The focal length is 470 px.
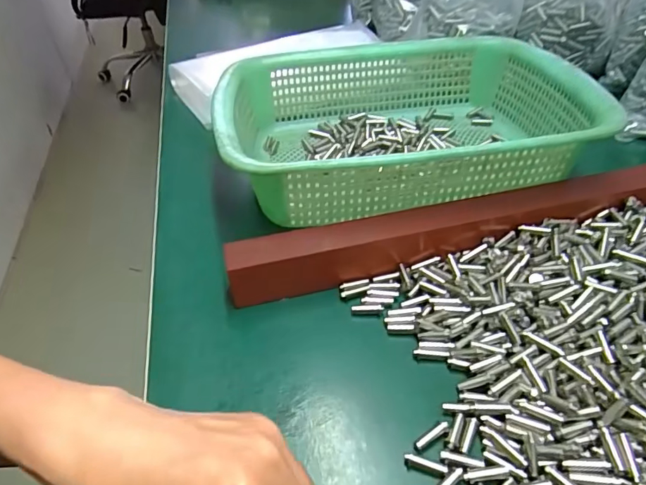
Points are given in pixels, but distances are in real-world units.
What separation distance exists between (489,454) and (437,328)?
7.8cm

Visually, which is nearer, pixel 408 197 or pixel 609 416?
pixel 609 416

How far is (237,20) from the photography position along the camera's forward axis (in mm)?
1007

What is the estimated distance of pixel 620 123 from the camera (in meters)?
0.320

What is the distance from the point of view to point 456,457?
9.25 inches

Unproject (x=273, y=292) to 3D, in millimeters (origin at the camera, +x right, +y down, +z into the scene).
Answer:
(-33, 34, 316)

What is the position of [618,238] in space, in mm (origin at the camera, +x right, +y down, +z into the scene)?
(208, -3, 329)

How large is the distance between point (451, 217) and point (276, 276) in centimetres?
12.8

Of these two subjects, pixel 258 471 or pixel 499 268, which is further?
pixel 499 268

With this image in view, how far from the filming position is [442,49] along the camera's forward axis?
1.544 ft

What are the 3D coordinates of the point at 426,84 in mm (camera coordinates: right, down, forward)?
(108, -164, 488)

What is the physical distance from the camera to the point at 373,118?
49.3cm

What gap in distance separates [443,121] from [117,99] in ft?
7.956

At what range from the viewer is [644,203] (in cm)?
35.0

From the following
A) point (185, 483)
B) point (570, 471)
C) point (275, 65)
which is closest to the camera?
point (185, 483)

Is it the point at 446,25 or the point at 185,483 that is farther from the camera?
the point at 446,25

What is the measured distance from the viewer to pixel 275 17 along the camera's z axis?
102.1 cm

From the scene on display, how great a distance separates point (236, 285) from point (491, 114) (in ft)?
1.066

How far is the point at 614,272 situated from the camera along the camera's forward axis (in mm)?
305

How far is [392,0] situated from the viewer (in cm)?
62.9

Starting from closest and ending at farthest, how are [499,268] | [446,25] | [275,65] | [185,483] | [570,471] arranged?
[185,483], [570,471], [499,268], [275,65], [446,25]

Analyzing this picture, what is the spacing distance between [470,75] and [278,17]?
67.1 centimetres
